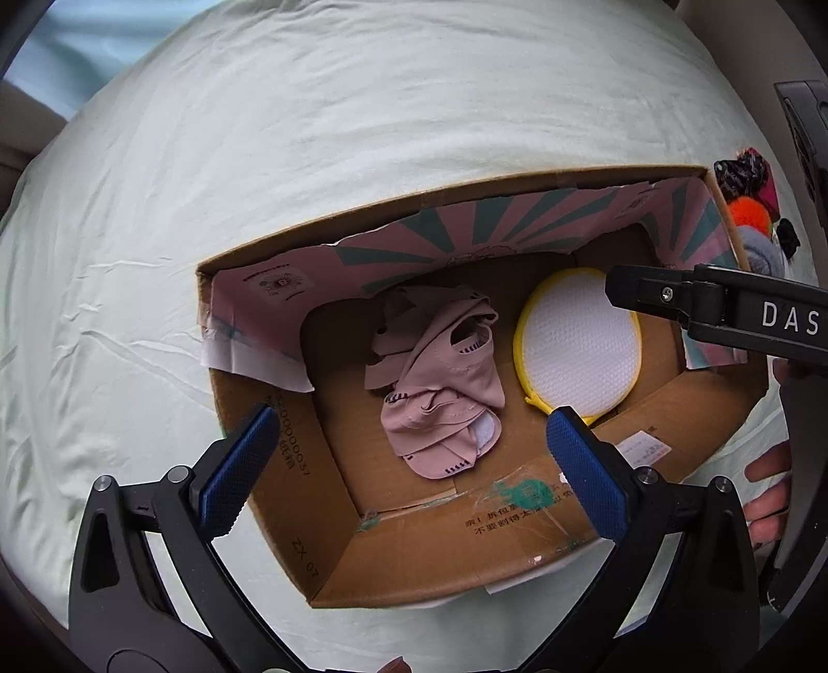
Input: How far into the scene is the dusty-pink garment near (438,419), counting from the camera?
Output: 18.2 cm
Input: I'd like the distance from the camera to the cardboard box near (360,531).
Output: 16.7 cm
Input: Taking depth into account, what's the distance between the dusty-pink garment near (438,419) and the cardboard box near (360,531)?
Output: 9.0 cm
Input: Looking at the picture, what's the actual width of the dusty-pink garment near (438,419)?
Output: 7.9 cm
